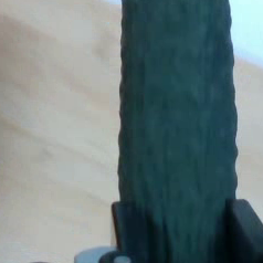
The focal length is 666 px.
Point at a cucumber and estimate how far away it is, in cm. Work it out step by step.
Position in the image: (180, 118)
Edge pixels: (120, 121), (236, 118)
Size in pixels = √((236 − 120)² + (121 − 118)²) = 116 px
Real size ≈ 3.5 cm
Depth = focal length × real size ÷ size in pixels = 666 × 3.5 ÷ 116 = 20.1 cm
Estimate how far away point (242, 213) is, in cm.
18.1
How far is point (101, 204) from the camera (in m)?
0.444
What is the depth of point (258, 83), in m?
0.485
